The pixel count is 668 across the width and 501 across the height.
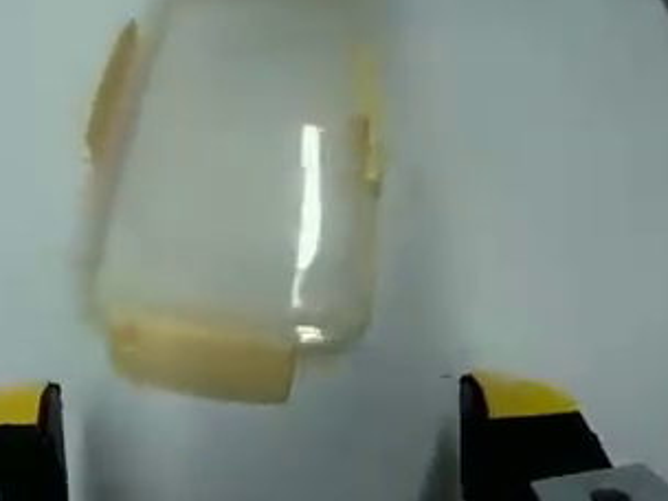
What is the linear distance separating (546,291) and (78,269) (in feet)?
0.584

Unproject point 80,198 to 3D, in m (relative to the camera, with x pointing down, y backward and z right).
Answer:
(-0.018, -0.167, -0.101)

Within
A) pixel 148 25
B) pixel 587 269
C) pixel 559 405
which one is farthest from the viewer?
pixel 148 25

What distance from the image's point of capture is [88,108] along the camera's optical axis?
0.181 metres

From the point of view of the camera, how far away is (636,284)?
0.556 feet

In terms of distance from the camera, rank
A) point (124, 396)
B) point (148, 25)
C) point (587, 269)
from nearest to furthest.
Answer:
1. point (124, 396)
2. point (587, 269)
3. point (148, 25)

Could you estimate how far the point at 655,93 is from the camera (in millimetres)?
203

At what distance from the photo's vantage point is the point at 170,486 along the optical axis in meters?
0.138

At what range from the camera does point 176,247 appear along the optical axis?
162 mm

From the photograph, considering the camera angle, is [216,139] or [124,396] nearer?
[124,396]

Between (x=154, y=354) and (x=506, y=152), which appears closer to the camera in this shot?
(x=154, y=354)

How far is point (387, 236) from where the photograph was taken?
6.72 inches

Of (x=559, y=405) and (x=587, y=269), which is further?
(x=587, y=269)

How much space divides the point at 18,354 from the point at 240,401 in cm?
8.7

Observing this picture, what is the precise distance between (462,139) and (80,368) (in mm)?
173

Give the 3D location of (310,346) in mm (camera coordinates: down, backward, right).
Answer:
(32, -156, -7)

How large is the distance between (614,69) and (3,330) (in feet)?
1.030

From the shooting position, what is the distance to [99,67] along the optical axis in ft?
0.618

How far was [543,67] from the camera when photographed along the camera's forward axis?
0.661 feet

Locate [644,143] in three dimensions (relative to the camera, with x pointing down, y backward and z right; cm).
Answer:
(-4.4, -19.2, 15.8)

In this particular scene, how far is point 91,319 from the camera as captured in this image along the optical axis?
153mm

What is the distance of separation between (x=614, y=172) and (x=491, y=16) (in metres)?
0.101
